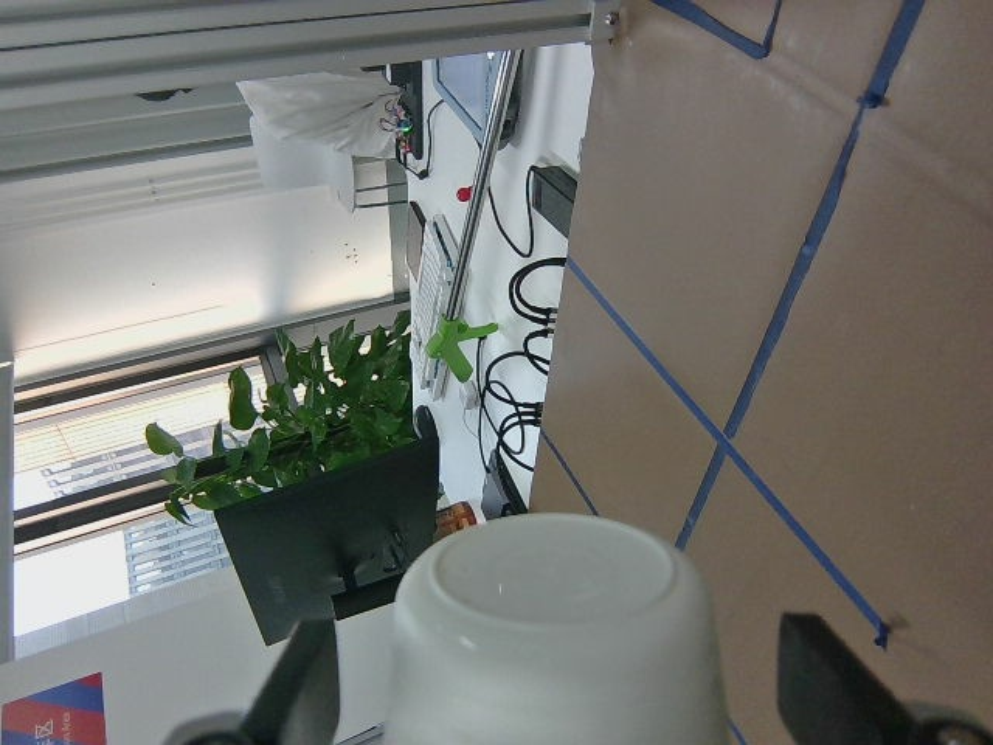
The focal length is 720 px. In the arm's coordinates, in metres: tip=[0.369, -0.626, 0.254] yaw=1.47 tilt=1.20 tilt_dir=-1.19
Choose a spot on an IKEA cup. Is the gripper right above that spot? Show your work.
IKEA cup: at (554, 610)
Spot straight below the gripper: right of the picture
Error right in the picture ~ 0.020 m, ignoring height (the point only appears left of the landing spot because of the viewpoint)
Error up in the picture ~ 0.034 m
Picture right, in the arm's axes = (cos(yaw), sin(yaw)) = (cos(1.47), sin(1.47)) = (0.101, 0.995)
Picture up, in the arm's axes = (-sin(yaw), cos(yaw)) = (-0.995, 0.101)
Move = error right * picture right + error up * picture up = 0.020 * (0.101, 0.995) + 0.034 * (-0.995, 0.101) = (-0.032, 0.023) m
Target = tip + move = (0.369, -0.626) + (-0.032, 0.023) = (0.337, -0.603) m
Length of the move = sqrt((-0.032)**2 + 0.023**2) = 0.039 m
Lined up (within 0.02 m)? 0.039 >= 0.02, so no
